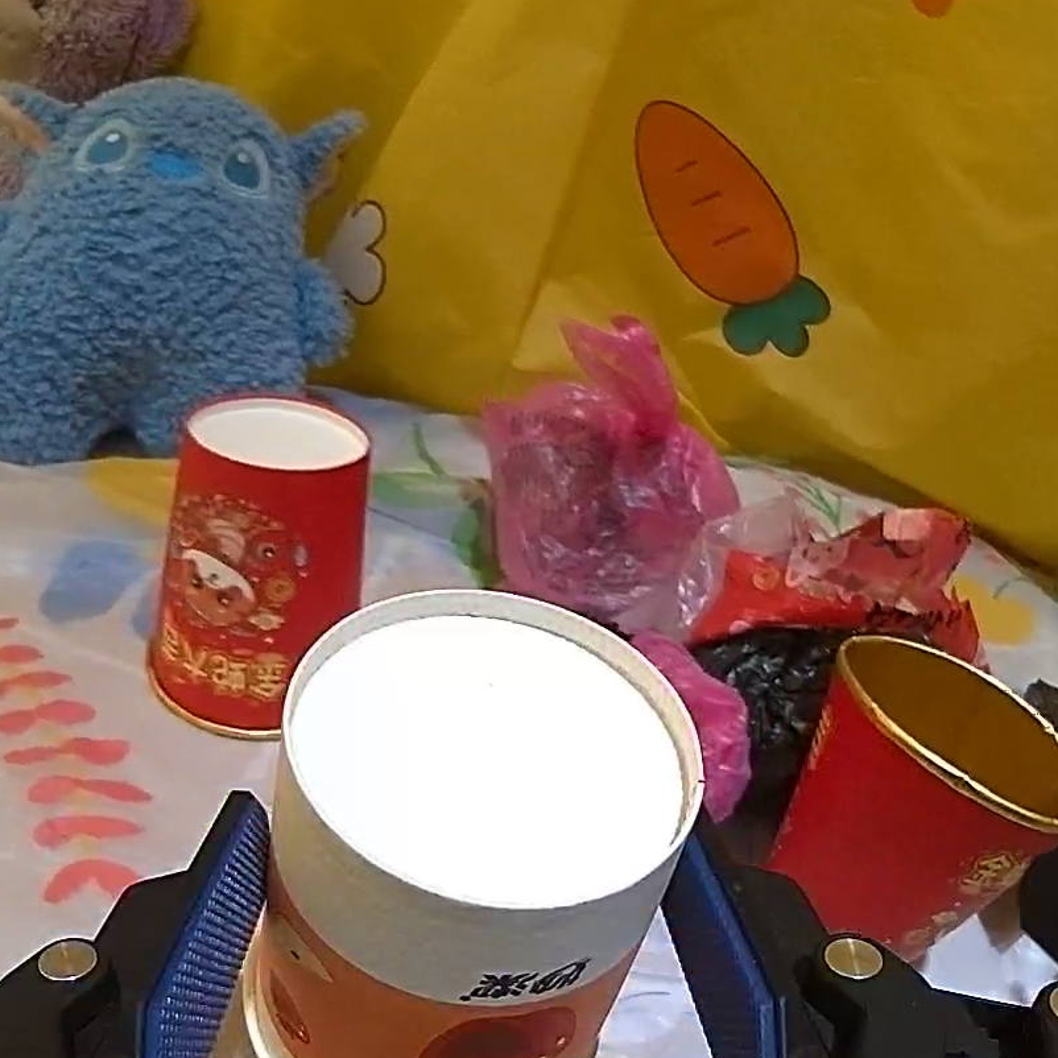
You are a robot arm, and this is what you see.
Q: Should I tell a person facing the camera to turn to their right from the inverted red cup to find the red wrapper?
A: No.
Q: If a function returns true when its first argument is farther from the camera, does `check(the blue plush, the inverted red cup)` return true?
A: Yes.
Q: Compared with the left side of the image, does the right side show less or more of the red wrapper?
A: More.
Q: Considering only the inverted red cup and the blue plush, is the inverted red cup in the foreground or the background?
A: The foreground.
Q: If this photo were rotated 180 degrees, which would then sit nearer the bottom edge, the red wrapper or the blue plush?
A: The blue plush.
